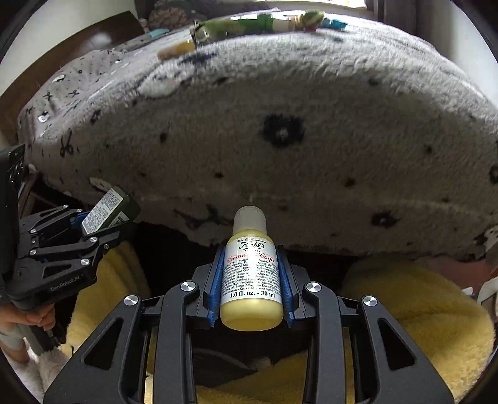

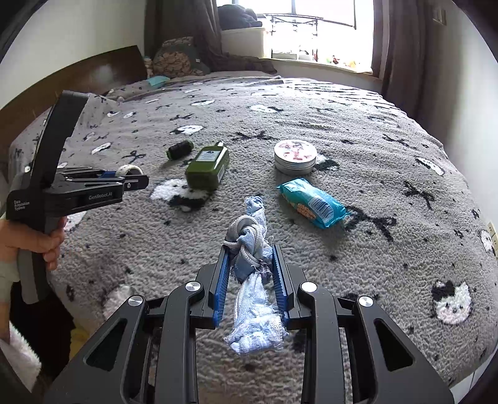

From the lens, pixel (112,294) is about 157 mm away.
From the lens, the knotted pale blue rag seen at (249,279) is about 100 mm away.
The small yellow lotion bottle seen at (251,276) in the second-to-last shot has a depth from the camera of 84 mm.
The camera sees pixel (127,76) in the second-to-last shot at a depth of 203 mm.
